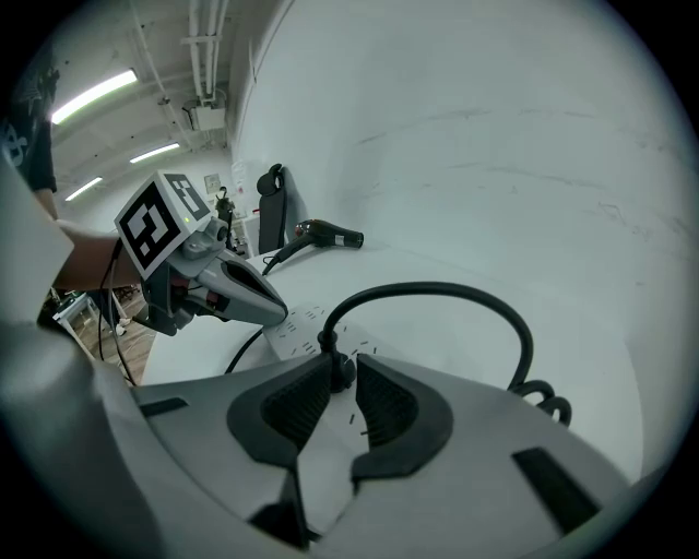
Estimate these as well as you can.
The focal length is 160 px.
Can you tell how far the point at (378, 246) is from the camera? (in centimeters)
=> About 49.0cm.
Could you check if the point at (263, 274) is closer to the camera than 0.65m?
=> Yes.
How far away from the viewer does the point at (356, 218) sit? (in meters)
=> About 0.549m.
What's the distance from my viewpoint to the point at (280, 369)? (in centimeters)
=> About 8.1cm.
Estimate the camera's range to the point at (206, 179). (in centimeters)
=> About 337.7cm.
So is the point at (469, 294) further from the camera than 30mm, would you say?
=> Yes.
